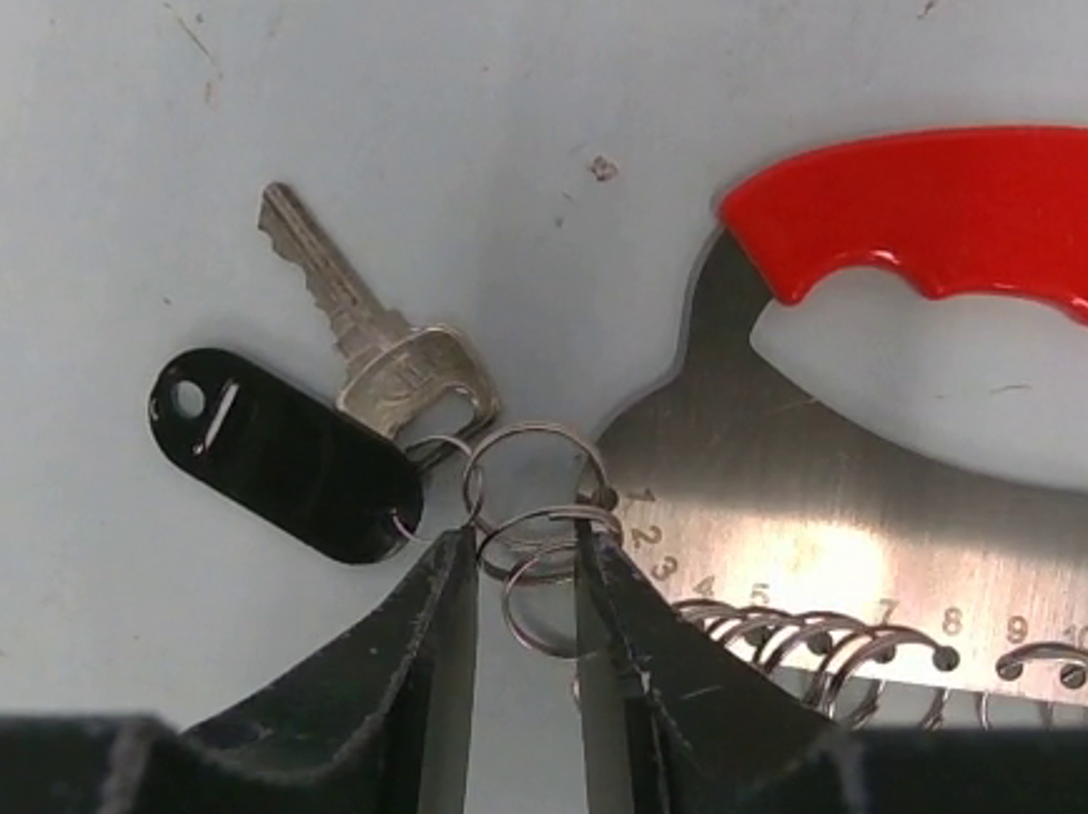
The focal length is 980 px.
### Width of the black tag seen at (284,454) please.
roughly 0.8 in

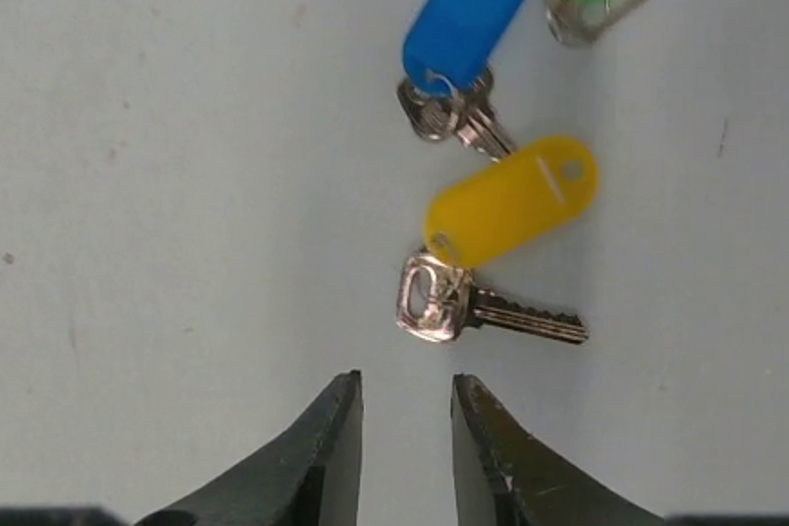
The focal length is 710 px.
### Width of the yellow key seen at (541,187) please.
roughly 0.8 in

